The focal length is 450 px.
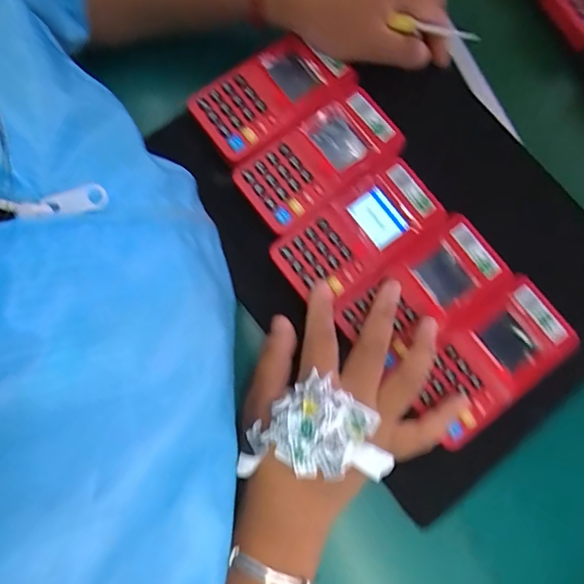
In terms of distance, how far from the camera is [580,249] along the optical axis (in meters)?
0.370

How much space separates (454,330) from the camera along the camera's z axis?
30.9 centimetres

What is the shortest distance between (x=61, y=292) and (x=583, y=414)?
0.353m

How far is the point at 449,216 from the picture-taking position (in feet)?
1.051

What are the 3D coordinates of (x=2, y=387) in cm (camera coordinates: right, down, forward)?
(-10.2, 3.4, 15.8)

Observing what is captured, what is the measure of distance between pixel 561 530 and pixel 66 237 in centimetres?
38.3

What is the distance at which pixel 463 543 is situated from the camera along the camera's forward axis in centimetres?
33.3

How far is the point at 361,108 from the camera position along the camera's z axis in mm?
334

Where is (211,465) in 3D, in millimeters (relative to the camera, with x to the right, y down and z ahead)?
(-37, 80, 208)

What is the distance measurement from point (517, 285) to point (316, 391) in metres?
0.168

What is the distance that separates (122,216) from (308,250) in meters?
0.141

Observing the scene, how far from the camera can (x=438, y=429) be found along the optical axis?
0.929 ft

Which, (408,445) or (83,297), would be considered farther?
(408,445)

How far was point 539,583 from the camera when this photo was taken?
0.327 m

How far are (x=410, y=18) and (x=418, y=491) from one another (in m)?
0.333

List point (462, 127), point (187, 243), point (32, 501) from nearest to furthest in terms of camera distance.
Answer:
point (32, 501), point (187, 243), point (462, 127)

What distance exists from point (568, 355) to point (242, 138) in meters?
0.274

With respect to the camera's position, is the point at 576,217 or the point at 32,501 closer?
the point at 32,501

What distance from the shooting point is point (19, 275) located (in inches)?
6.87

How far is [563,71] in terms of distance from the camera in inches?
15.27

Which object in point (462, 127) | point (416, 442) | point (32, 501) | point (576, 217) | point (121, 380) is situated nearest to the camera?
point (32, 501)

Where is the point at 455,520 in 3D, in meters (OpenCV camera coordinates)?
(0.120, 0.168, 0.331)

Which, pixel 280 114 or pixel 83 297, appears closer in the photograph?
pixel 83 297
